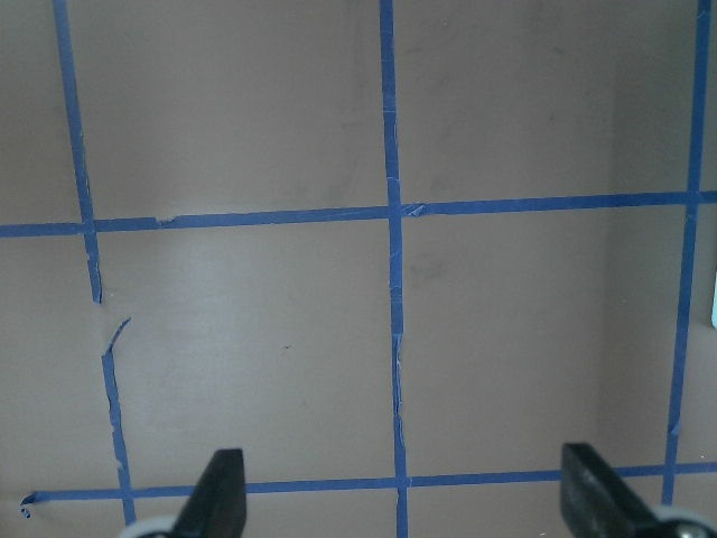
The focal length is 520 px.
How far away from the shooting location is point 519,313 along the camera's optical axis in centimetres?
43.4

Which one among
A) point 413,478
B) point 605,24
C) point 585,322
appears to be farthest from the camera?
point 413,478

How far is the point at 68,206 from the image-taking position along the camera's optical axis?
41.4cm

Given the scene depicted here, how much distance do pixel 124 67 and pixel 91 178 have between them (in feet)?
0.296

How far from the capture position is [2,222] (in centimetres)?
41.6

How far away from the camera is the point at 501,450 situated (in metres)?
0.459

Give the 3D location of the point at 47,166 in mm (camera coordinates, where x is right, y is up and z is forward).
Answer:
(-251, 78, 407)

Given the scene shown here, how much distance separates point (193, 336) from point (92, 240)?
11.2 centimetres

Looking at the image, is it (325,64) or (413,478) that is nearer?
(325,64)

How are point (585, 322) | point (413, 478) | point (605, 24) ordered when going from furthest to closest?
point (413, 478) → point (585, 322) → point (605, 24)

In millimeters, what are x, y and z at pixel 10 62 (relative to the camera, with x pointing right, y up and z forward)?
(-270, 155, 391)

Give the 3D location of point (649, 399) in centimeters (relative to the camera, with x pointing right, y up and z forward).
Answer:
(24.7, -11.7, 45.0)

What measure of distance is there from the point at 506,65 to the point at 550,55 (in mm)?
34

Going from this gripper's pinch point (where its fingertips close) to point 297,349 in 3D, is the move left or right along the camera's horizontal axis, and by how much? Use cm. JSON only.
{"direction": "left", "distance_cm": 6.8}

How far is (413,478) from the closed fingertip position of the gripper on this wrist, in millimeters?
333

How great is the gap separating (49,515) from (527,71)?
1.849 feet

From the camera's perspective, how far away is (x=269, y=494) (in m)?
0.468

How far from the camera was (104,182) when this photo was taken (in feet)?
1.345

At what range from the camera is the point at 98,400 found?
0.448 meters

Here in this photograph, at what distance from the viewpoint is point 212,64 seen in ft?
1.289

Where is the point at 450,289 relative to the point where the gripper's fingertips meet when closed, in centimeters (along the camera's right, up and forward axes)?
(6.0, 4.0, 27.0)

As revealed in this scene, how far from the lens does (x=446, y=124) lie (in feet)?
1.321

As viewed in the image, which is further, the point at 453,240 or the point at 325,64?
the point at 453,240

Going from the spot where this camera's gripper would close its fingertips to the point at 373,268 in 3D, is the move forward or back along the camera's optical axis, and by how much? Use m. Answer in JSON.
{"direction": "forward", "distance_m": 0.266}

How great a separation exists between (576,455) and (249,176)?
0.334 metres

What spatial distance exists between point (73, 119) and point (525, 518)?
0.514 metres

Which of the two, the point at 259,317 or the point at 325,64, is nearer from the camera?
the point at 325,64
